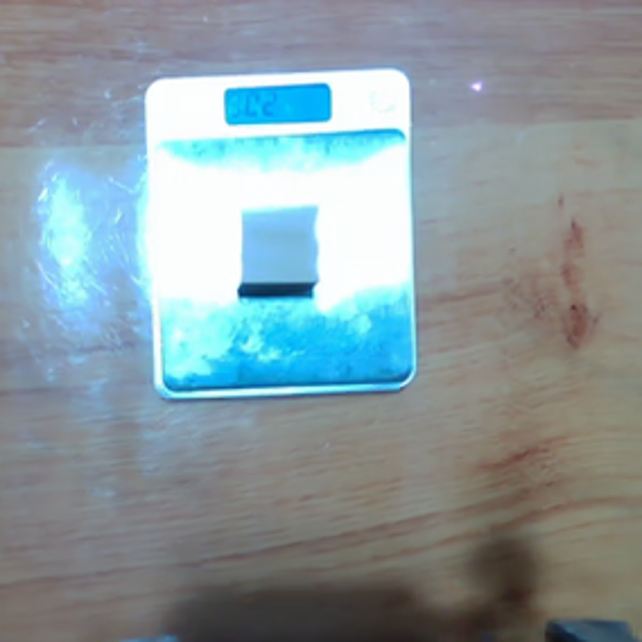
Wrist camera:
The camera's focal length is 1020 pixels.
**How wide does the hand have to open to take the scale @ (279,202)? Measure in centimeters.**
10.8

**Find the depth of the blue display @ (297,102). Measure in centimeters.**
41.1

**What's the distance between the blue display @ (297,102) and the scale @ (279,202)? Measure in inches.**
1.6

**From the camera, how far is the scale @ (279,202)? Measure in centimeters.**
41.0

